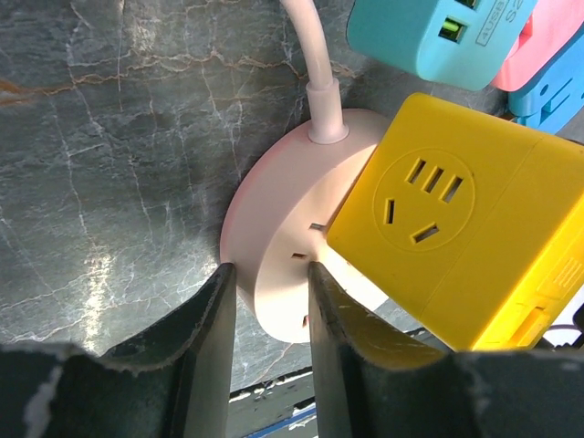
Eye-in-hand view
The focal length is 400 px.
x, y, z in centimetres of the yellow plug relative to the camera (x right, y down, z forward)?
(5.2, 0.0, 10.1)
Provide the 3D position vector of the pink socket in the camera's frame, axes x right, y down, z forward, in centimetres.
(0.0, 0.3, 13.1)
